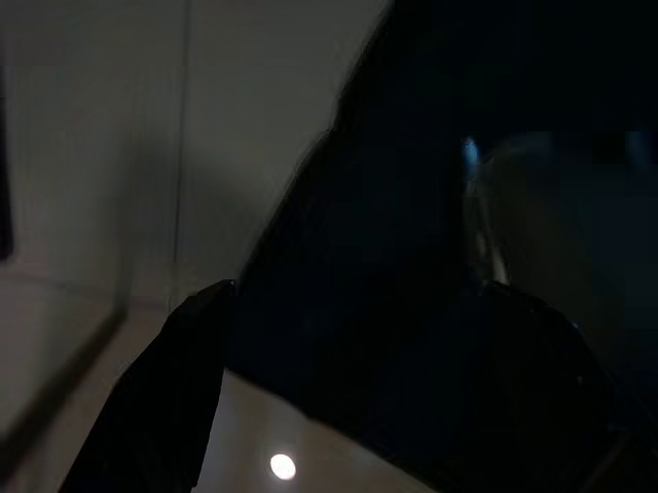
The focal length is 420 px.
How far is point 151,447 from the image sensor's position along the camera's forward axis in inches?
2.63

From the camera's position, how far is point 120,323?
75.7 centimetres

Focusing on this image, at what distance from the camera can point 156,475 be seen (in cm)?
6.5

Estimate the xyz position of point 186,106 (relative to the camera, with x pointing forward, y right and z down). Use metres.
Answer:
(0.651, -0.227, -0.219)

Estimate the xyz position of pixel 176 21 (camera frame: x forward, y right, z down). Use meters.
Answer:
(0.624, -0.234, -0.339)

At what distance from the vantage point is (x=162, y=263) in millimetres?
715

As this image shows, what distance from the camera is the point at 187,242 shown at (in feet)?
2.292

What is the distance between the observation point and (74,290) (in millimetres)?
768

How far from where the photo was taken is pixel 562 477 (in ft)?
0.219

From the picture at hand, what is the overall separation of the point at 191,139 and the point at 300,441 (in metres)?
0.573

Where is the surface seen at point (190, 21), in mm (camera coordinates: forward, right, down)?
(622, -212, -337)

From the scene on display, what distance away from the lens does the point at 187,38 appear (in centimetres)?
62.8

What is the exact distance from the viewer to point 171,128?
66.2 centimetres
